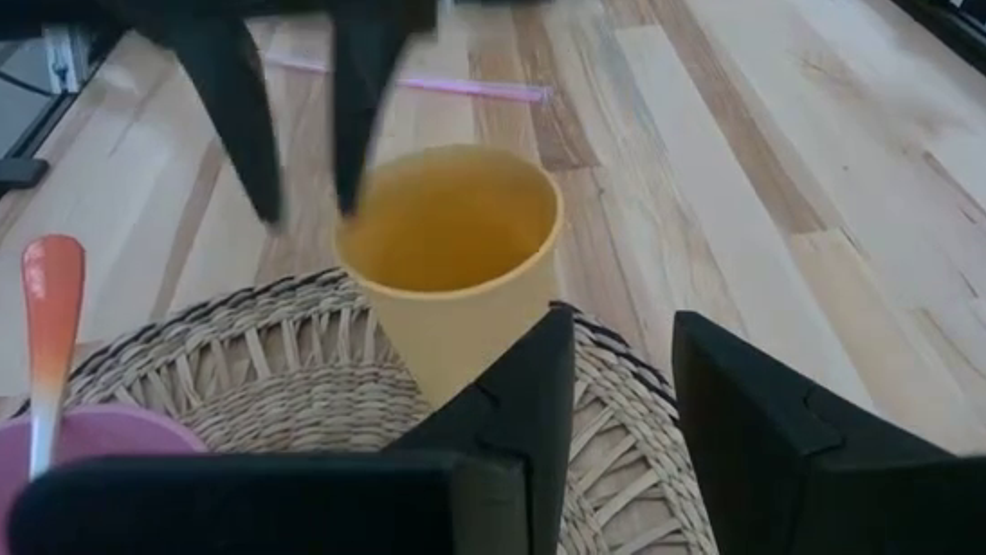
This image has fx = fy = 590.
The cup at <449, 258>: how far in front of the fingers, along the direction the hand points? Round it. The cup at <449, 258>: 13 cm.
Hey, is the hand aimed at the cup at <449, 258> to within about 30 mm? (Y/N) N
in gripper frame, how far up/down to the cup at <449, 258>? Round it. Go 4 cm down.
